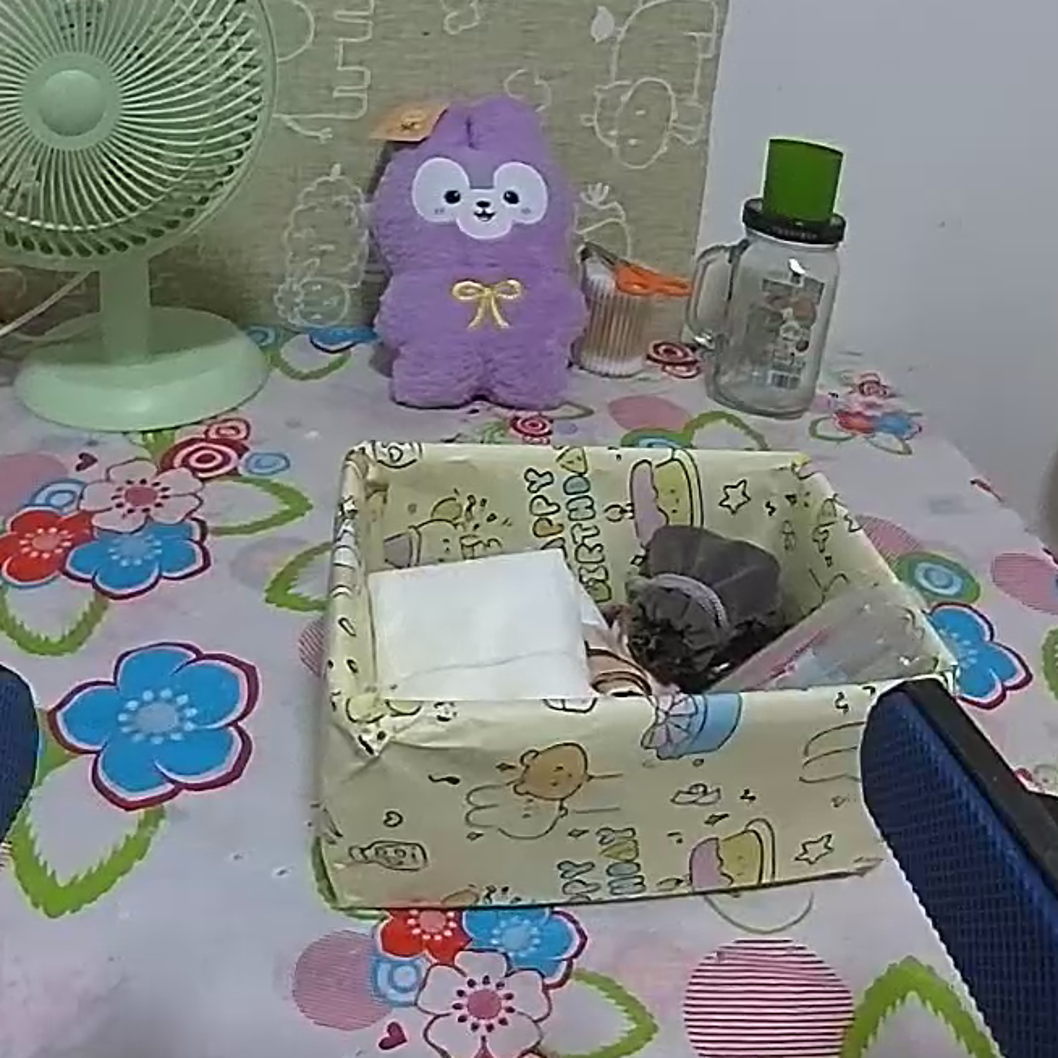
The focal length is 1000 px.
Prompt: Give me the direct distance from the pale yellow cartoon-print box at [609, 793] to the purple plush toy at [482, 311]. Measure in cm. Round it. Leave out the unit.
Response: 40

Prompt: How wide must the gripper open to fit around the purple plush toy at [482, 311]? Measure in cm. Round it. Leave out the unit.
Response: 13

